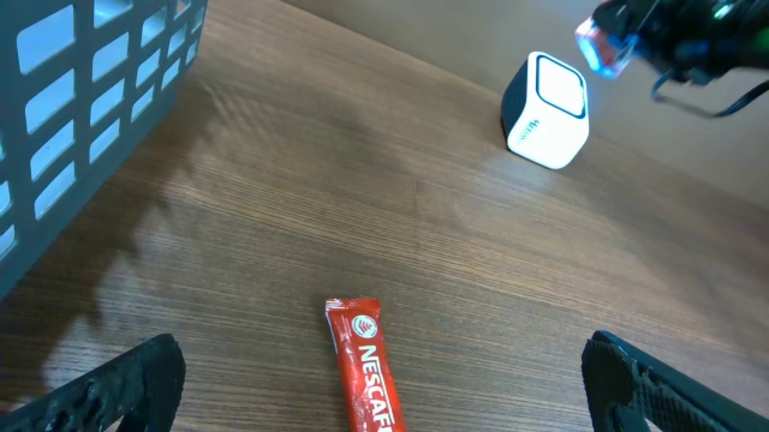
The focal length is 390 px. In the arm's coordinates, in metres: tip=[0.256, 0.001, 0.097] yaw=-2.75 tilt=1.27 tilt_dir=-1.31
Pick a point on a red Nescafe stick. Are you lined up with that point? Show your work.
Red Nescafe stick: at (375, 412)
Where the gripper would land if lowered straight down: below the image
Error right in the image: about 0.038 m
Error up in the image: about 0.022 m
Image right, in the arm's axes = (cos(yaw), sin(yaw)) = (cos(-2.75), sin(-2.75)) = (-0.924, -0.382)
Image up, in the arm's axes = (-sin(yaw), cos(yaw)) = (0.382, -0.924)
Move = error right * image right + error up * image up = 0.038 * (-0.924, -0.382) + 0.022 * (0.382, -0.924) = (-0.027, -0.035) m
New position = tip + move = (0.256, 0.001) + (-0.027, -0.035) = (0.229, -0.034) m
Length of the move = sqrt((-0.027)^2 + (-0.035)^2) = 0.044 m
Lined up (within 0.02 m)? 0.044 >= 0.02, so no
